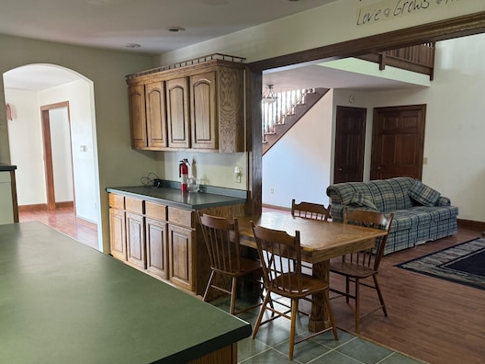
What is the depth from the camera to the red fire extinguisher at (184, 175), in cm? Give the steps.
Edges: (184, 159), (184, 192)
True size across the line of sight ~ 37.0 cm
Size in pixels = 192 - 159 = 33 px
Focal length ~ 400 px
Distance = focal length * true size / size in pixels = 400 * 37.0 / 33 = 448.5 cm
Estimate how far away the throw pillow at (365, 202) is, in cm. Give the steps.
Edges: (350, 202), (378, 209)
True size across the line of sight ~ 36.9 cm
Size in pixels = sqrt((378 - 350)**2 + (209 - 202)**2) = 29 px
Distance = focal length * true size / size in pixels = 400 * 36.9 / 29 = 509.0 cm
